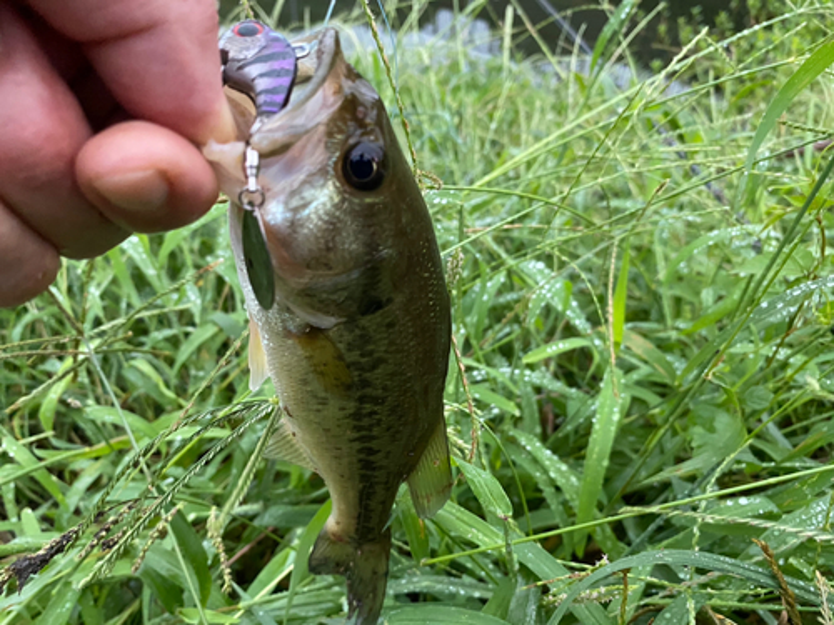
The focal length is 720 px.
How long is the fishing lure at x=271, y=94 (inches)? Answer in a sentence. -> End to end, the fishing lure at x=271, y=94 spans about 2.4 in.
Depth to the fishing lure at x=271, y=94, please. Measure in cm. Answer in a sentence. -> The z-distance from the camera to the fishing lure at x=271, y=94 is 14.9 cm.
